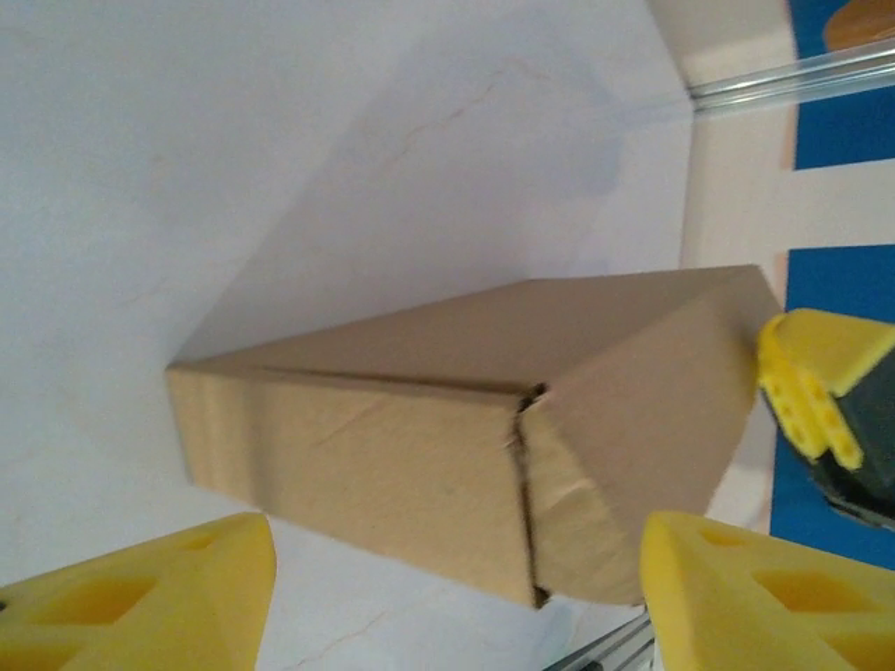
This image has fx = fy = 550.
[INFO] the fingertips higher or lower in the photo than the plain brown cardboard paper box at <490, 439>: lower
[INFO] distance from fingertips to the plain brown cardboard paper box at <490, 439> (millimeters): 32
